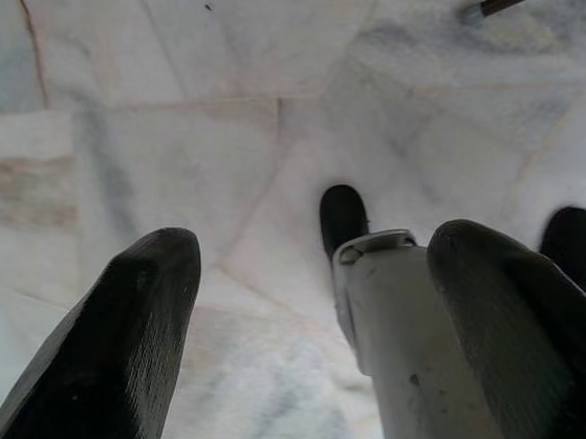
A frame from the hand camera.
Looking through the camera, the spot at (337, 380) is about 66.8 centimeters away.
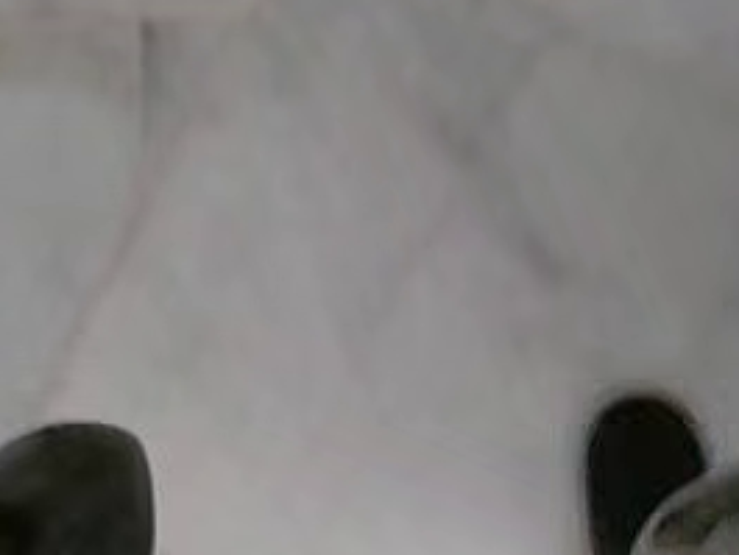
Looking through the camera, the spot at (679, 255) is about 63.2 centimeters away.
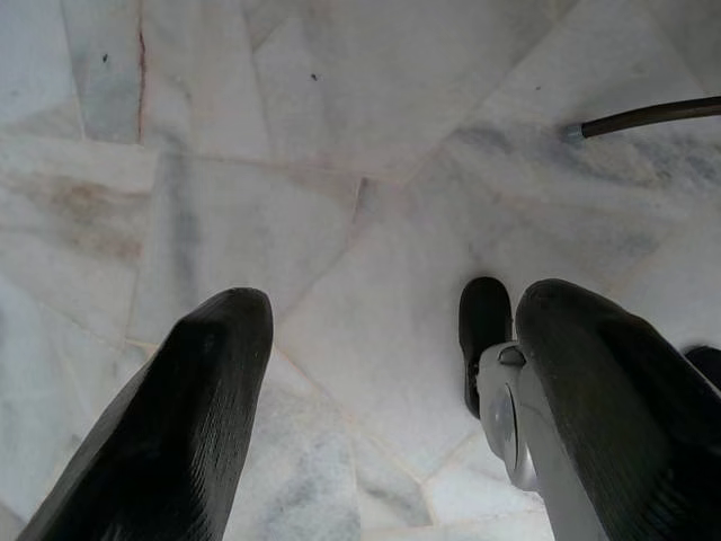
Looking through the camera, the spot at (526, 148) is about 65.6 centimeters away.
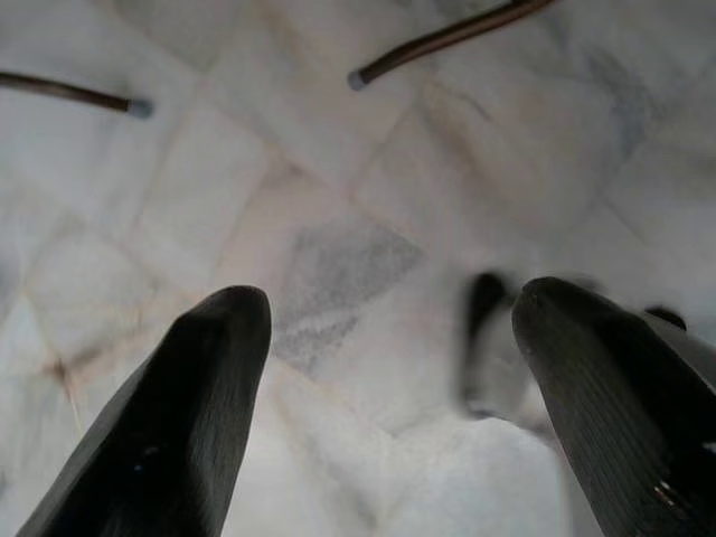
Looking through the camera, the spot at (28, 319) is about 73.4 centimeters away.
